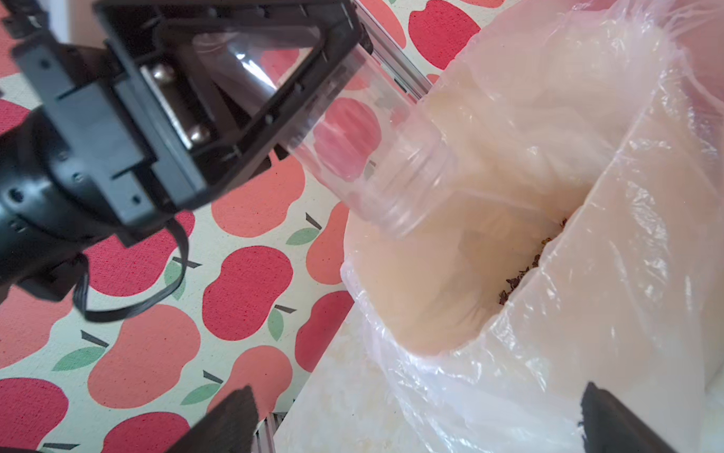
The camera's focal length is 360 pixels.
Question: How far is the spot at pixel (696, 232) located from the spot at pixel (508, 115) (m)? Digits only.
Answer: 0.187

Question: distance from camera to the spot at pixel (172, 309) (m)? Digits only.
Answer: 0.711

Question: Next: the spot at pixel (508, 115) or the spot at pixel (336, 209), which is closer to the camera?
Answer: spot at pixel (508, 115)

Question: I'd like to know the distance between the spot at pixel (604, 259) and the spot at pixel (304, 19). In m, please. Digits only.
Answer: 0.136

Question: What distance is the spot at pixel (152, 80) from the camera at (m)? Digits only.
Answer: 0.108

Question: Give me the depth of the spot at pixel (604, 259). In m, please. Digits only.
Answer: 0.125

